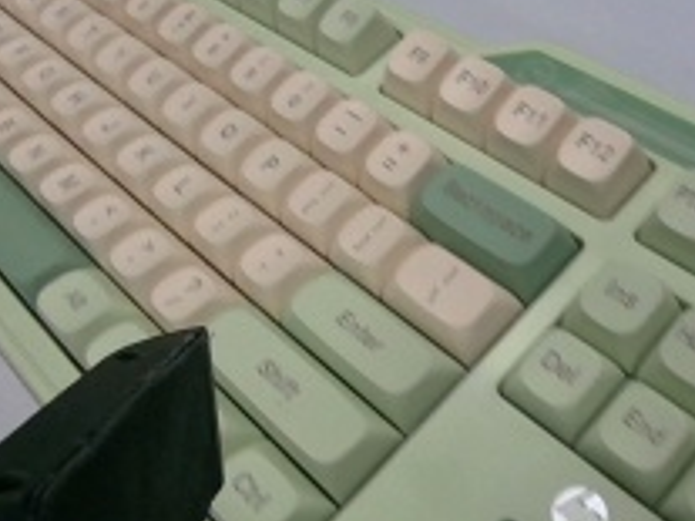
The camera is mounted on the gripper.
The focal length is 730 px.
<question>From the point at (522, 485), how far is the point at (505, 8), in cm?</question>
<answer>about 17.6 centimetres</answer>
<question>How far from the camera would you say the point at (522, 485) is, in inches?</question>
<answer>about 5.0 inches</answer>
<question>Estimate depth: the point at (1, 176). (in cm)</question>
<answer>about 22.7 centimetres</answer>
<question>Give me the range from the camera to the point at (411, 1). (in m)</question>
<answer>about 0.264 metres</answer>
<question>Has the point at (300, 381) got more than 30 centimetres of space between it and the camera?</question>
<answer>nope</answer>
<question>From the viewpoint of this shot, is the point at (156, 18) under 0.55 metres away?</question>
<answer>yep</answer>
